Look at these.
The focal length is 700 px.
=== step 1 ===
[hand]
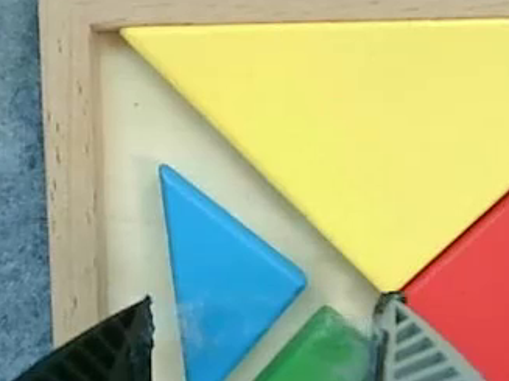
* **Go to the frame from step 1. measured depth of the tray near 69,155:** 13.0 centimetres.
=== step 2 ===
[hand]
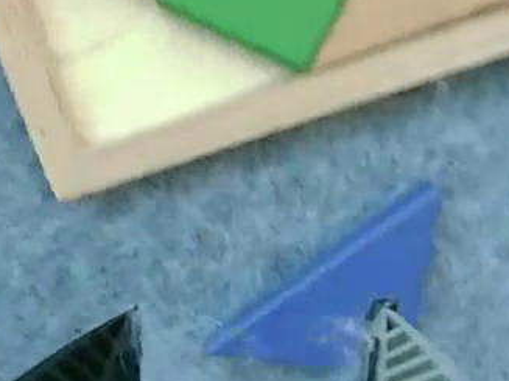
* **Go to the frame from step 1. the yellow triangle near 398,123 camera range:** 12.8 centimetres.
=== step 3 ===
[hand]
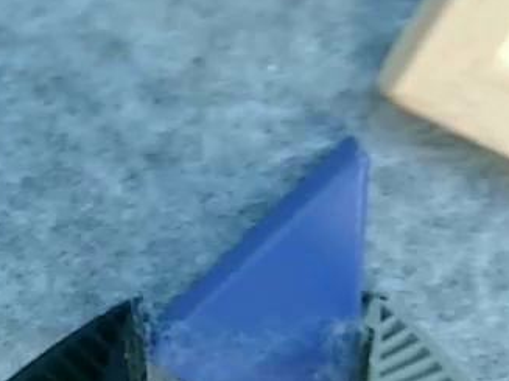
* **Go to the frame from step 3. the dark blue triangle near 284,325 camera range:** 11.3 centimetres.
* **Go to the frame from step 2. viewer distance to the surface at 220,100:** 15.7 centimetres.
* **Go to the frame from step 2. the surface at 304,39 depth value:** 14.7 centimetres.
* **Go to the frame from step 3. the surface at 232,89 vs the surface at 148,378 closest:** The surface at 232,89.
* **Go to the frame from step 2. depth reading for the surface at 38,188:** 16.6 centimetres.
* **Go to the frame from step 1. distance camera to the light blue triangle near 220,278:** 13.3 centimetres.
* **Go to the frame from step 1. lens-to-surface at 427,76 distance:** 12.7 centimetres.
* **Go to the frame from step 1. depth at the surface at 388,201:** 13.0 centimetres.
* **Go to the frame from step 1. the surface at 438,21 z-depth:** 12.7 centimetres.
